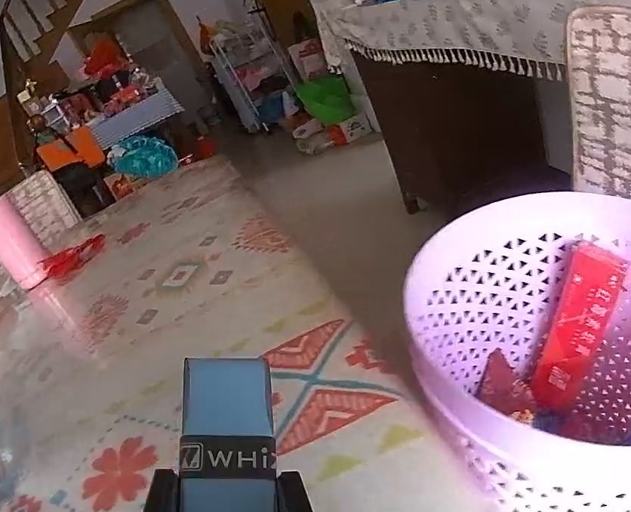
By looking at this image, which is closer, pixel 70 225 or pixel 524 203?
pixel 524 203

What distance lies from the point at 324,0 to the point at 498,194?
96.4 centimetres

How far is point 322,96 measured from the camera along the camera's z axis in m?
3.11

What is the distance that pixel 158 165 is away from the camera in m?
2.59

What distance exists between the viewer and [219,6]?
4.38 metres

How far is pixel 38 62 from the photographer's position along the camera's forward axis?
3.96 meters

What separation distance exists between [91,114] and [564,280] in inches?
127.68

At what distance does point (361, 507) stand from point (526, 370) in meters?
0.24

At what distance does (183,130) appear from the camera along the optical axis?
3150mm

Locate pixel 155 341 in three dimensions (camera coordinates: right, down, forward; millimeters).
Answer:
(-123, 64, 338)

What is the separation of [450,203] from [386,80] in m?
0.49

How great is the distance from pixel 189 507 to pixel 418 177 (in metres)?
1.76

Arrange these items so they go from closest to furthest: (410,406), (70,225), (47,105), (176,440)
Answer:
(410,406), (176,440), (70,225), (47,105)

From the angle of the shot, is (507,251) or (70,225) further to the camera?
(70,225)

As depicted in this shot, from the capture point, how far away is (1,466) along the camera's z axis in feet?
0.88

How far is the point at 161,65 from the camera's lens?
4533mm

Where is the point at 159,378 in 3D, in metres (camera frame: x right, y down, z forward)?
(-0.106, 0.083, 0.295)

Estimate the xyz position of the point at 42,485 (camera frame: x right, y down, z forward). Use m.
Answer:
(-0.176, 0.146, 0.236)

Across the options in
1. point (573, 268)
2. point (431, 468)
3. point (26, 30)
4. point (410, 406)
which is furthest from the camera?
point (26, 30)

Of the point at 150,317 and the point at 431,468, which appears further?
the point at 150,317

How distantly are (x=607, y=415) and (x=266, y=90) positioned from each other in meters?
4.11

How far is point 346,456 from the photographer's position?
0.20 metres

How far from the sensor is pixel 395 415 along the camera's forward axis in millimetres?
208
